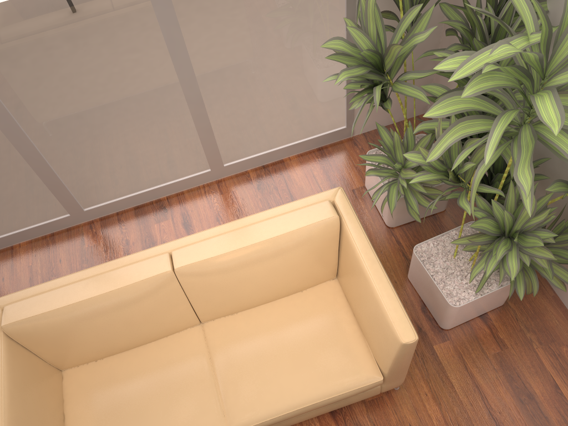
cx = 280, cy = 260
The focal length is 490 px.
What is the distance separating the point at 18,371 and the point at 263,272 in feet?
3.88

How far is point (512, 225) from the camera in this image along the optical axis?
6.13 feet

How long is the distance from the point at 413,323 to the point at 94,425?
1.78 meters

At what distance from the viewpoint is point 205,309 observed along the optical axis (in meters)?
2.46

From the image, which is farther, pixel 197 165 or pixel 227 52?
pixel 197 165

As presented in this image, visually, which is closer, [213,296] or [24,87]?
[213,296]

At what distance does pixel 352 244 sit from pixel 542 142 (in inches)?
36.0

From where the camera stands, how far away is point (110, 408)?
2.35 metres

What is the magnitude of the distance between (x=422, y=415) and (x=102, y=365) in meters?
1.67

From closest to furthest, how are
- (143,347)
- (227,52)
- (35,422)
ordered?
1. (35,422)
2. (143,347)
3. (227,52)

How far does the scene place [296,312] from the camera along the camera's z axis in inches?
98.6

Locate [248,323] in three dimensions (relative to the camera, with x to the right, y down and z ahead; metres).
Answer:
(-0.17, 0.32, 2.50)

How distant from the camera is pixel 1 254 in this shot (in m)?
3.44

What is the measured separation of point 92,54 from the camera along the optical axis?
253 centimetres

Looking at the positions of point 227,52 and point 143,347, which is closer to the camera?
point 143,347

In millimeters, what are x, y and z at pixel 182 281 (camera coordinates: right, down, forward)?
(-456, 97, 2273)

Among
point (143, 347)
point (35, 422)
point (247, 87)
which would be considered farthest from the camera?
point (247, 87)

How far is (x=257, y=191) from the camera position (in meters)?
3.47

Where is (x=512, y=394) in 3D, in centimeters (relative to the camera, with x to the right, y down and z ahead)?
(122, 70, 257)

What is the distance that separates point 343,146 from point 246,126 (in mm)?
778

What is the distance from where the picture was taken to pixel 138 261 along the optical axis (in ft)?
7.57

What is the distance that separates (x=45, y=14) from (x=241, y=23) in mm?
960

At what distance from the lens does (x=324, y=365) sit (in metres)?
2.33
